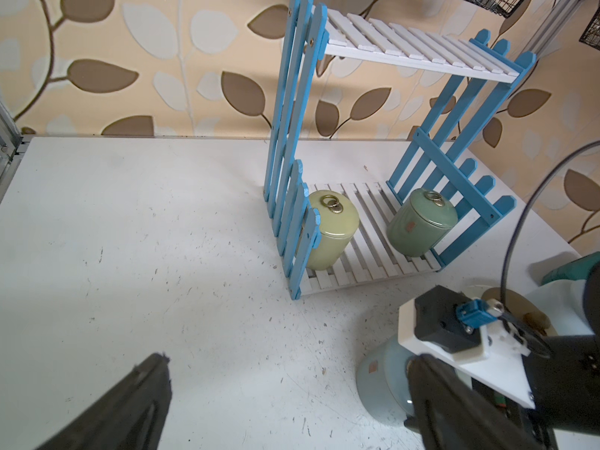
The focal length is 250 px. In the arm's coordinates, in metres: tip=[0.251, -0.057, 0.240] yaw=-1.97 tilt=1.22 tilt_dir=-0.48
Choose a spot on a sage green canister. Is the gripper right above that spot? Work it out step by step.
Sage green canister: pixel (426, 216)
Where the gripper would land: (245, 431)
Error right in the image ≈ 0.236 m
Error up in the image ≈ 0.240 m
Image right, in the arm's axes = (cos(yaw), sin(yaw)) = (cos(-1.97), sin(-1.97)) = (-0.389, -0.921)
Image up, in the arm's axes = (-sin(yaw), cos(yaw)) = (0.921, -0.389)
Move = error right * image right + error up * image up = 0.236 * (-0.389, -0.921) + 0.240 * (0.921, -0.389) = (0.129, -0.311) m
Goal = tip + move = (0.251, -0.057) + (0.129, -0.311) = (0.380, -0.368) m
Distance to move = sqrt(0.129^2 + (-0.311)^2) = 0.337 m
Lined up (within 0.02 m)? 0.337 >= 0.02, so no
